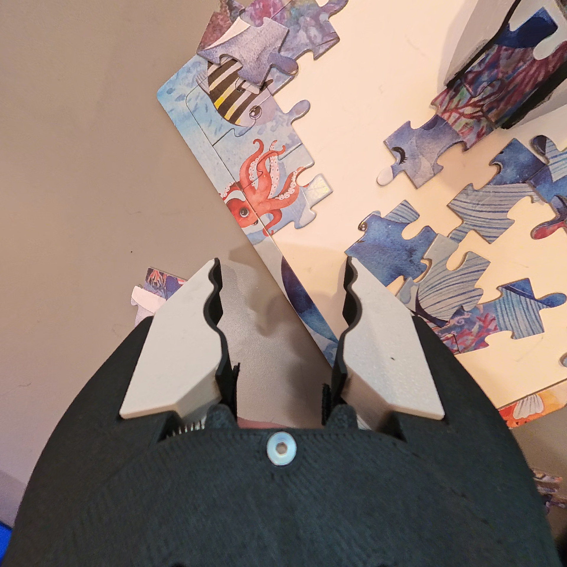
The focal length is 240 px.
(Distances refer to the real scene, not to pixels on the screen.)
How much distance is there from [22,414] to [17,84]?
0.255 metres

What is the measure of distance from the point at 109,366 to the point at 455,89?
0.207 m

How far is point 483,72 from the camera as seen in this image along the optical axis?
0.129 metres

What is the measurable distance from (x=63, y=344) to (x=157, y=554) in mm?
216

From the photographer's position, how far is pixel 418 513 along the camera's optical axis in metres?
0.041

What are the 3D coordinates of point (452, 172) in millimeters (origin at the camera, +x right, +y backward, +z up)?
(98, -138, 64)

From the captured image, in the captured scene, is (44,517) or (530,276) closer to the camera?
(44,517)

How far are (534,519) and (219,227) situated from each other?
167 mm

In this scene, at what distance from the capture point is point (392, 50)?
0.134 metres

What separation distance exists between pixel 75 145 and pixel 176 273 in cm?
11.3

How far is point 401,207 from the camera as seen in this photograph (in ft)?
0.471

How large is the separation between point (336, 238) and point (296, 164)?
0.173 ft

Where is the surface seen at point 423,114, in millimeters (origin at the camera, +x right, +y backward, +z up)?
(80, -136, 97)

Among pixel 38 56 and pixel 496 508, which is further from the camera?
pixel 38 56

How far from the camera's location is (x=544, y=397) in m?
0.146

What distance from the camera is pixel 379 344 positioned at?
78 millimetres

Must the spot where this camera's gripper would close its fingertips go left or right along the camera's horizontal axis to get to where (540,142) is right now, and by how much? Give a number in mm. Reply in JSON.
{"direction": "right", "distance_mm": 140}

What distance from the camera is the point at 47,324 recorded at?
0.187 meters

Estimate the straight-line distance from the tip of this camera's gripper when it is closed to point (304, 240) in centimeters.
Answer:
1.9

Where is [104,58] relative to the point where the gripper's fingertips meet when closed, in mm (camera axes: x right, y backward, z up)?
(-117, -4, 132)

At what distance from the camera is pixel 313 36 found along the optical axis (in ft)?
0.453

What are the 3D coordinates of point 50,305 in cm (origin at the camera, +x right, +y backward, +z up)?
(-18.1, -18.5, -1.7)

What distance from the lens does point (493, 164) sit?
0.134 metres

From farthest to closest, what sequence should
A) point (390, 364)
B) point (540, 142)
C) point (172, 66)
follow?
1. point (172, 66)
2. point (540, 142)
3. point (390, 364)

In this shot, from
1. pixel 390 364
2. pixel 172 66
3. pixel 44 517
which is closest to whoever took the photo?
pixel 44 517

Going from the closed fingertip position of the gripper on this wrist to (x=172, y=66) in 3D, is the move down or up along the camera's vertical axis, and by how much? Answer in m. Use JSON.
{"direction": "up", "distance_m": 0.122}

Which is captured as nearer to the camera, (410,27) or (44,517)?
(44,517)
